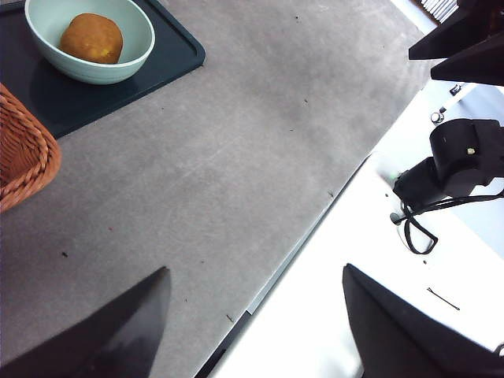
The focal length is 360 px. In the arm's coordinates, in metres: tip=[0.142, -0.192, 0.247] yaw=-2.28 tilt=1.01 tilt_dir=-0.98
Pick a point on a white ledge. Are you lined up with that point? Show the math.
White ledge: at (378, 261)
Spot straight below the gripper: (155, 368)
Error right in the picture ≈ 0.262 m
Error up in the picture ≈ 0.138 m
Picture right, in the arm's axes = (cos(yaw), sin(yaw)) = (cos(-2.28), sin(-2.28)) = (-0.651, -0.759)
Picture up, in the arm's axes = (-sin(yaw), cos(yaw)) = (0.759, -0.651)
Move = error right × picture right + error up × picture up = 0.262 × (-0.651, -0.759) + 0.138 × (0.759, -0.651) = (-0.066, -0.289) m
New position = tip + move = (0.142, -0.192) + (-0.066, -0.289) = (0.076, -0.481) m
Length of the move = √((-0.066)² + (-0.289)²) = 0.296 m
Lined up (within 0.02 m)? 0.296 ≥ 0.02, so no
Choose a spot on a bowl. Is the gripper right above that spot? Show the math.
Bowl: at (119, 70)
Spot straight below the gripper: (155, 368)
Error right in the picture ≈ -0.085 m
Error up in the picture ≈ 0.253 m
Picture right, in the arm's axes = (cos(yaw), sin(yaw)) = (cos(-2.28), sin(-2.28)) = (-0.651, -0.759)
Picture up, in the arm's axes = (-sin(yaw), cos(yaw)) = (0.759, -0.651)
Move = error right × picture right + error up × picture up = -0.085 × (-0.651, -0.759) + 0.253 × (0.759, -0.651) = (0.247, -0.100) m
New position = tip + move = (0.142, -0.192) + (0.247, -0.100) = (0.389, -0.292) m
Length of the move = √(0.247² + (-0.100)²) = 0.266 m
Lined up (within 0.02 m)? 0.266 ≥ 0.02, so no
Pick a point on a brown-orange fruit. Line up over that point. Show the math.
Brown-orange fruit: at (91, 38)
Spot straight below the gripper: (155, 368)
Error right in the picture ≈ -0.119 m
Error up in the picture ≈ 0.288 m
Picture right, in the arm's axes = (cos(yaw), sin(yaw)) = (cos(-2.28), sin(-2.28)) = (-0.651, -0.759)
Picture up, in the arm's axes = (-sin(yaw), cos(yaw)) = (0.759, -0.651)
Move = error right × picture right + error up × picture up = -0.119 × (-0.651, -0.759) + 0.288 × (0.759, -0.651) = (0.296, -0.097) m
New position = tip + move = (0.142, -0.192) + (0.296, -0.097) = (0.438, -0.289) m
Length of the move = √(0.296² + (-0.097)²) = 0.311 m
Lined up already (within 0.02 m)? 0.311 ≥ 0.02, so no
